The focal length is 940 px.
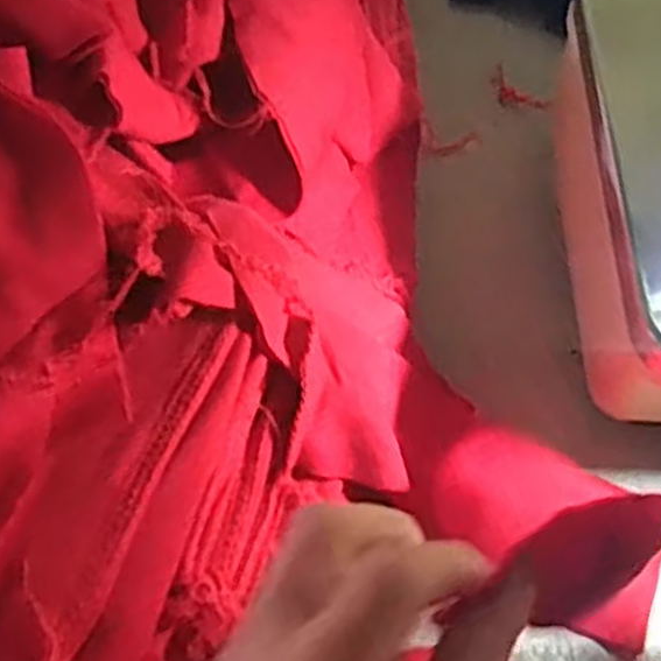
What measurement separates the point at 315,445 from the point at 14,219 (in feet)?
0.45

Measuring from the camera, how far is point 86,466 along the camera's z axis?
12.90 inches

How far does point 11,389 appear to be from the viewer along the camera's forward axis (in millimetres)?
311

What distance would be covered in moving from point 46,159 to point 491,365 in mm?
251

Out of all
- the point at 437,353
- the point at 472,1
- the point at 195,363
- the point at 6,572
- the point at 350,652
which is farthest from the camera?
the point at 472,1

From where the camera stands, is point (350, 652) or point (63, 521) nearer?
point (350, 652)

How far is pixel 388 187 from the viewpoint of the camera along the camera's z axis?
1.499 ft

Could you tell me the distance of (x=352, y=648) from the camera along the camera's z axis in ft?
0.74

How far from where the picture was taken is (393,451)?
369mm

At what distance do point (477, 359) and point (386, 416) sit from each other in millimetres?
123

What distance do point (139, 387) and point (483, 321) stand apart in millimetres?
209

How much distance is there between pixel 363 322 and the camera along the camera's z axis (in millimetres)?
388

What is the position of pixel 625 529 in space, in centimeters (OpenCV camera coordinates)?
(7.6, 5.1, 24.6)

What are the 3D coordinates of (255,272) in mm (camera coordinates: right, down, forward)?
(-27, -22, 348)

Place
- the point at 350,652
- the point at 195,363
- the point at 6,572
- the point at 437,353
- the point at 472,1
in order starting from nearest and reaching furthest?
the point at 350,652
the point at 6,572
the point at 195,363
the point at 437,353
the point at 472,1

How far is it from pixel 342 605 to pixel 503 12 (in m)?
0.43

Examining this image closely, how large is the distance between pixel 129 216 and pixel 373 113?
0.17 m

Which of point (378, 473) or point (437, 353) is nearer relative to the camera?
point (378, 473)

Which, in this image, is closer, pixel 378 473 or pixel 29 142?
pixel 29 142

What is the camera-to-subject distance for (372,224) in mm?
444

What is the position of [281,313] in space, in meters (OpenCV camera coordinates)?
(-0.018, -0.008, 0.360)

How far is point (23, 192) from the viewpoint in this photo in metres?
0.33

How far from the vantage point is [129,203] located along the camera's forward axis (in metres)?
0.34
